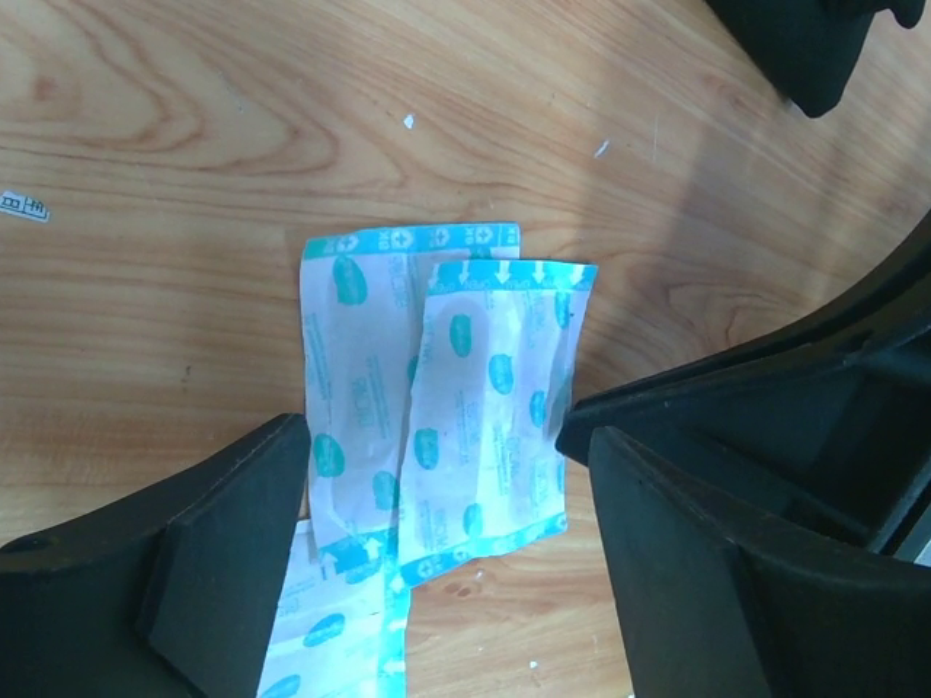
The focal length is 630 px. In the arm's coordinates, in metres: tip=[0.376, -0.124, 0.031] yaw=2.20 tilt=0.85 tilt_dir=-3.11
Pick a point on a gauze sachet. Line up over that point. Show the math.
Gauze sachet: at (480, 505)
Spot straight below the gripper: (407, 413)
Offset right in the picture ≈ 0.024 m
Offset up in the picture ≈ -0.031 m
Picture right, in the arm's axes = (cos(yaw), sin(yaw)) = (cos(2.20), sin(2.20)) = (-0.589, 0.808)
Picture up, in the arm's axes = (-sin(yaw), cos(yaw)) = (-0.808, -0.589)
Move = offset right × picture right + offset up × picture up = 0.024 × (-0.589, 0.808) + (-0.031) × (-0.808, -0.589) = (0.011, 0.038) m
Goal = tip + move = (0.376, -0.124) + (0.011, 0.038) = (0.387, -0.086) m
Distance to move = √(0.011² + 0.038²) = 0.040 m
Lined up before the move (within 0.02 m)? 0.040 ≥ 0.02, so no
